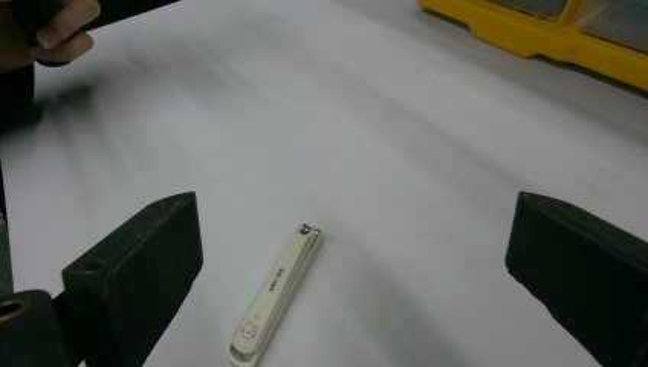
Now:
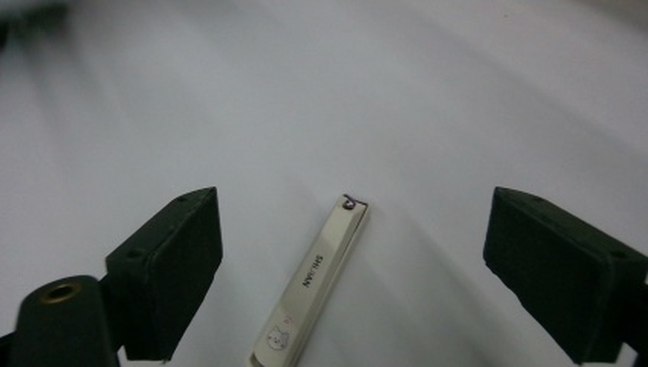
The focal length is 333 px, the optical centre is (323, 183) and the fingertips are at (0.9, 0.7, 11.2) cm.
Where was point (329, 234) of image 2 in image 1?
[289, 253]
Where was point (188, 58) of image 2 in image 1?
[186, 123]
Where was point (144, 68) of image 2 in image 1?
[151, 131]
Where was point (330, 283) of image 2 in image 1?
[290, 289]
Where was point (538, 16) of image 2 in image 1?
[460, 83]
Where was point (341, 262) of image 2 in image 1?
[299, 273]
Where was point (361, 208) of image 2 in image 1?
[314, 233]
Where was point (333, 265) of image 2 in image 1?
[293, 274]
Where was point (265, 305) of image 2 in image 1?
[241, 309]
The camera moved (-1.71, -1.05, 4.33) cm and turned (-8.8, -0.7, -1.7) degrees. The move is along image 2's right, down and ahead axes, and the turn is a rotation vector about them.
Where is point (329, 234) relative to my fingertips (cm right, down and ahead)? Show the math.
Same point in image 1: (289, 253)
Lens distortion: small
With the camera's turn undone = (289, 253) rotated by (8.8, 0.7, 1.7) degrees = (292, 200)
Shift in x = 292 - 329 = -37 px
Pixels from centre = 292 - 323 = -31 px
Depth = (focal length · move right - pixels from centre · move ahead) / shift = (333 · (-1.71) - (-31) · 4.33) / (-37) = (-569.43 - (-134.23)) / (-37) = -435.2 / (-37) = 11.8 cm
Right of the camera = (x - centre x) · depth / focal length = (329 - 323) · 11.8 / 333 = 0.2 cm
Down from the camera = (y - centre y) · depth / focal length = (234 - 183) · 11.8 / 333 = 1.8 cm
Offset = (right, down, depth) - fingertips = (0.2, 1.8, 11.8) - (0.9, 0.7, 11.2) = (-0.7, 1.1, 0.6) cm
Is that point where the fingertips would close? maybe
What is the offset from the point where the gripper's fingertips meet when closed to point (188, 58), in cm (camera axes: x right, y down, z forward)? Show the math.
Same point in image 1: (186, 123)
Lens distortion: small
With the camera's turn undone = (186, 123) rotated by (8.8, 0.7, 1.7) degrees = (188, 64)
Shift in y = 64 - 58 = 6 px, too small to triangulate
Depth ≈ 19.7 cm
Right of the camera = (x - centre x) · depth / focal length = (188 - 323) · 19.7 / 333 = -8.0 cm
Down from the camera = (y - centre y) · depth / focal length = (58 - 183) · 19.7 / 333 = -7.4 cm
Offset = (right, down, depth) - fingertips = (-8.0, -7.4, 19.7) - (0.9, 0.7, 11.2) = (-8.9, -8.1, 8.5) cm
Is that point where the fingertips would close? no
